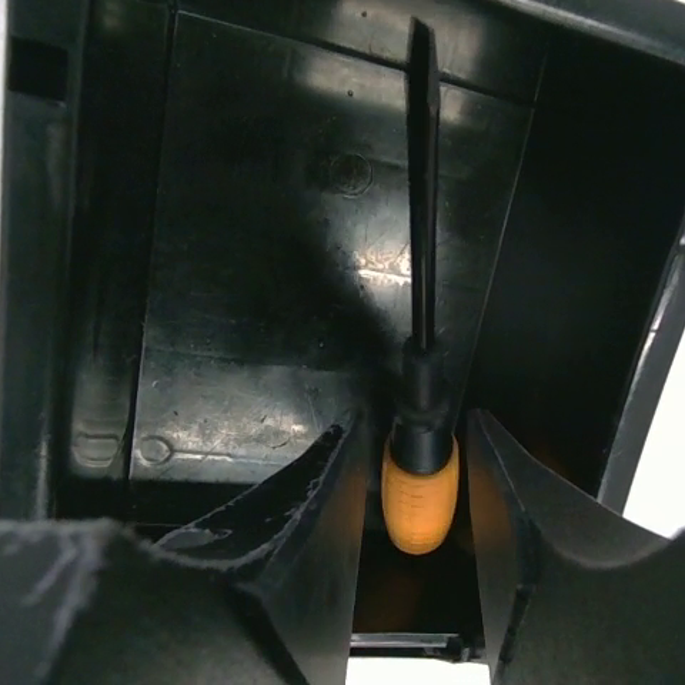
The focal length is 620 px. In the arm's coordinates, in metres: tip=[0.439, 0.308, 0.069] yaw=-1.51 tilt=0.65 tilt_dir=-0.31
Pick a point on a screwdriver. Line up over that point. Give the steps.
Screwdriver: at (417, 500)
Going straight down, the gripper lands at: (418, 421)
Gap right in the image ≈ 0.000 m
Gap up in the image ≈ -0.022 m
Image right, in the arm's axes = (cos(yaw), sin(yaw)) = (cos(-1.51), sin(-1.51)) = (0.061, -0.998)
Image up, in the arm's axes = (-sin(yaw), cos(yaw)) = (0.998, 0.061)
Move = gap right * image right + gap up * image up = 0.000 * (0.061, -0.998) + (-0.022) * (0.998, 0.061) = (-0.022, -0.001) m
Goal = tip + move = (0.439, 0.308) + (-0.022, -0.001) = (0.417, 0.307) m
Length of the move = sqrt((-0.022)^2 + (-0.001)^2) = 0.022 m
Lined up already (within 0.02 m)? 0.022 >= 0.02, so no
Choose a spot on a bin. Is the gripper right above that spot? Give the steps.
Bin: at (32, 286)
Going straight down, the gripper lands at: (418, 421)
Gap right in the image ≈ -0.069 m
Gap up in the image ≈ 0.041 m
Image right, in the arm's axes = (cos(yaw), sin(yaw)) = (cos(-1.51), sin(-1.51)) = (0.061, -0.998)
Image up, in the arm's axes = (-sin(yaw), cos(yaw)) = (0.998, 0.061)
Move = gap right * image right + gap up * image up = -0.069 * (0.061, -0.998) + 0.041 * (0.998, 0.061) = (0.037, 0.071) m
Goal = tip + move = (0.439, 0.308) + (0.037, 0.071) = (0.476, 0.379) m
Length of the move = sqrt(0.037^2 + 0.071^2) = 0.080 m
Lined up (within 0.02 m)? 0.080 >= 0.02, so no
